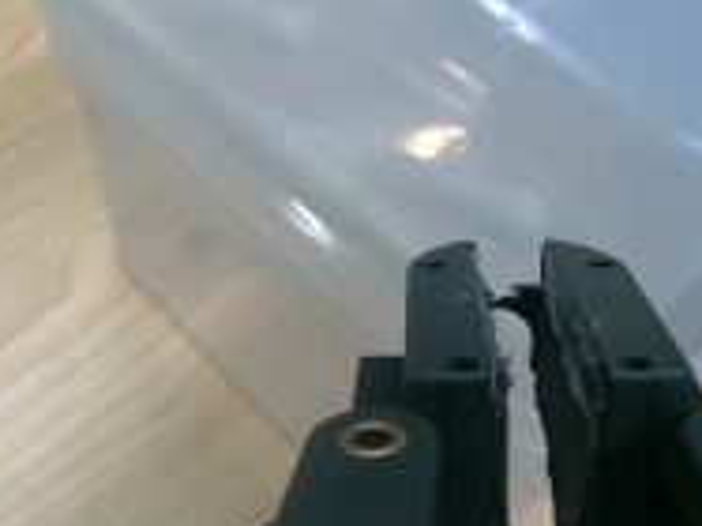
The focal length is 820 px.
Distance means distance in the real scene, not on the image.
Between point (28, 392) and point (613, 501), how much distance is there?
0.731ft

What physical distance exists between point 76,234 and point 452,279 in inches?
8.48

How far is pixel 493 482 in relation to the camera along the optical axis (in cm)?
8.4

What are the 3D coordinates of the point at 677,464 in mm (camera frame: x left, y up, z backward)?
(-30, -19, -72)

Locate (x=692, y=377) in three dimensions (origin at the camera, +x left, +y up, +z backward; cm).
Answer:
(-3.5, -1.2, -7.9)

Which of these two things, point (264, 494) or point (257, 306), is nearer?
point (257, 306)

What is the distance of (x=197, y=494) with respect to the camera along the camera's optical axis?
9.81 inches

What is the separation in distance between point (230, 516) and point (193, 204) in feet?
0.31

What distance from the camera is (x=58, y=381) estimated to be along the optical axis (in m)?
0.27

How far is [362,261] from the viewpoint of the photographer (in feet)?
0.56

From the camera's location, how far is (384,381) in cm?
9.2

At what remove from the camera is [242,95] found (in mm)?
184

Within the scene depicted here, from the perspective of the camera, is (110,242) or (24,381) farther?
(110,242)

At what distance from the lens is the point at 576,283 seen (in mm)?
103

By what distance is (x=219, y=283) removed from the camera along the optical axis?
237 millimetres

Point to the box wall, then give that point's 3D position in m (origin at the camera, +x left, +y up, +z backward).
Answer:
(275, 193), at (0.015, 0.014, -0.178)

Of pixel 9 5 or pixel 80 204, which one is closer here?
pixel 80 204

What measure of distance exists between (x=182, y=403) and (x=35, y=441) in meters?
0.04
